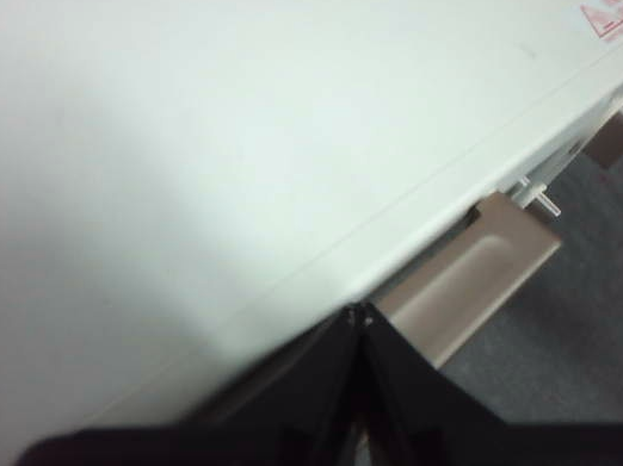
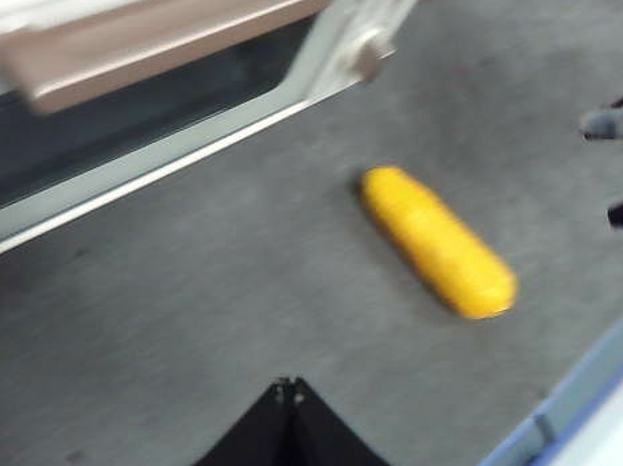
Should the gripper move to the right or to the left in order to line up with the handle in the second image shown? left
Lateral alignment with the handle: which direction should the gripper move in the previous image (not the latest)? right
